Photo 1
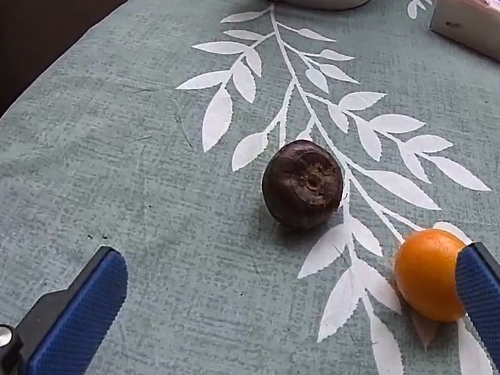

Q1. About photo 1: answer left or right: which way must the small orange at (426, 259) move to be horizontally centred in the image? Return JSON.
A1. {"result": "left"}

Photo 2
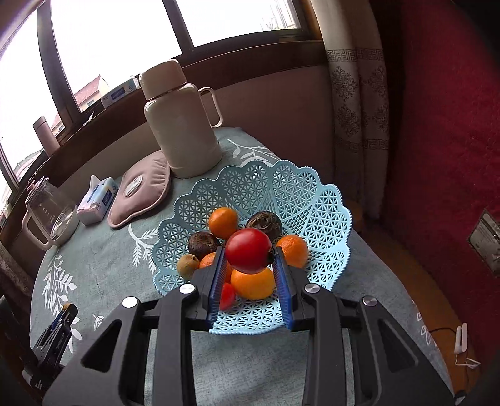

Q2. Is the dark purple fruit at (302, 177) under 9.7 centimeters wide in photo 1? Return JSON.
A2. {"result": true}

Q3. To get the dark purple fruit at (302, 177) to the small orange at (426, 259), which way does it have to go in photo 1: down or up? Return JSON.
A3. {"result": "down"}

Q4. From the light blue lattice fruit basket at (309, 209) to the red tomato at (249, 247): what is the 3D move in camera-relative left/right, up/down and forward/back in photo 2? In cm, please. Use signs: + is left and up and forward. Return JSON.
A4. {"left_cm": 7.4, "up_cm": -1.9, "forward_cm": -11.3}

